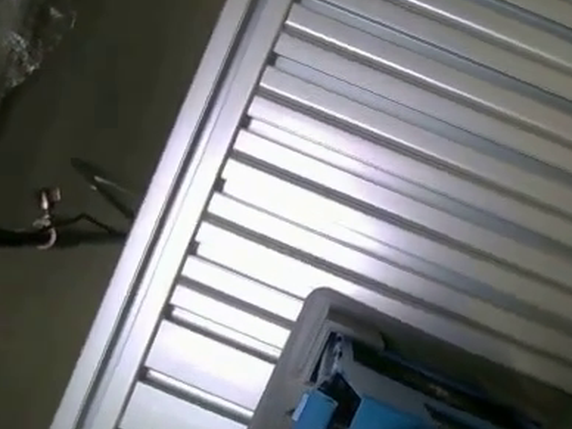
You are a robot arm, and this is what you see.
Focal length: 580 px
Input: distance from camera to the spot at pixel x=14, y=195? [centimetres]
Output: roughly 122.3 centimeters
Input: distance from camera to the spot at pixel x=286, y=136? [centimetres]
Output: roughly 34.6 centimeters
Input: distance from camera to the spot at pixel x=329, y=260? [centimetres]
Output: roughly 33.7 centimeters
